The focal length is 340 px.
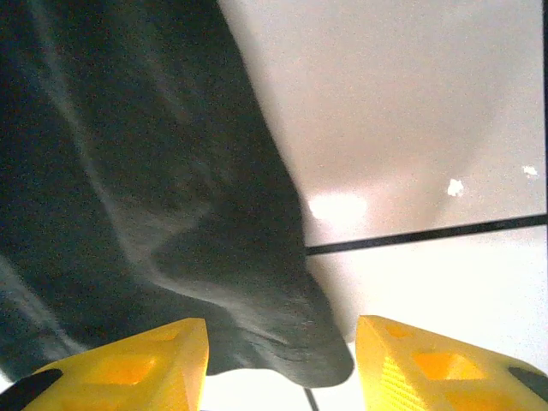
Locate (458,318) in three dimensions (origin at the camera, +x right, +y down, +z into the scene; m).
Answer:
(0.068, 0.040, 0.124)

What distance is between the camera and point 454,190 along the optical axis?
10.4 cm

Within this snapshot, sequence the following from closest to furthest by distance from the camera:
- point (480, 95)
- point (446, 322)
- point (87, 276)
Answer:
point (480, 95), point (446, 322), point (87, 276)

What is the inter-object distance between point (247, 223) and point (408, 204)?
56 millimetres

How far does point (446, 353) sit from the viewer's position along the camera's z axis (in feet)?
0.228

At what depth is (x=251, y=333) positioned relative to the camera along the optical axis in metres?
0.150

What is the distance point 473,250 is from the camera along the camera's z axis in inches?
4.37

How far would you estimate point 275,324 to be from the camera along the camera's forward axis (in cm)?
14.0

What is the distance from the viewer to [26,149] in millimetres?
126

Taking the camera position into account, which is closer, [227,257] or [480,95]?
[480,95]

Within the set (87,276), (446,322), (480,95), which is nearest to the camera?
(480,95)

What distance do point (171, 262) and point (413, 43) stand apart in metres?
0.110

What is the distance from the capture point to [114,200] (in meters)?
0.121

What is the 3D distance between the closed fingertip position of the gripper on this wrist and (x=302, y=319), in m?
0.046

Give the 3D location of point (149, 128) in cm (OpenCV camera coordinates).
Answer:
(-4.1, -2.6, 11.0)

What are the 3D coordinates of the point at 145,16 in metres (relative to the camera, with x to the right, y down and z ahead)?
(-0.038, -0.058, 0.101)

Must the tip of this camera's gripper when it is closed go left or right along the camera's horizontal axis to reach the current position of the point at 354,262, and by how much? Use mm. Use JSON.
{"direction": "right", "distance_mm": 28}

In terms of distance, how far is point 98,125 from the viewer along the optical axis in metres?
0.115

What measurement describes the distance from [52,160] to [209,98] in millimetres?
70

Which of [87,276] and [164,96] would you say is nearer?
[164,96]

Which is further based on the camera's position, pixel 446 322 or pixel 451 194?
pixel 446 322

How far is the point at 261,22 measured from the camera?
0.097 m

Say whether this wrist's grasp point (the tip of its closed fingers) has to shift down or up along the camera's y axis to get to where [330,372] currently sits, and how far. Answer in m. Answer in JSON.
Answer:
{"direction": "down", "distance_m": 0.038}

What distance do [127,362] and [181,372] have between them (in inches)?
0.45

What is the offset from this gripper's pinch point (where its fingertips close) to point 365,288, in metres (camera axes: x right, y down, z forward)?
(0.033, -0.004, 0.036)

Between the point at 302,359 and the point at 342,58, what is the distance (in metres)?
0.119

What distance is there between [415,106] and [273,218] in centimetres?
5.9
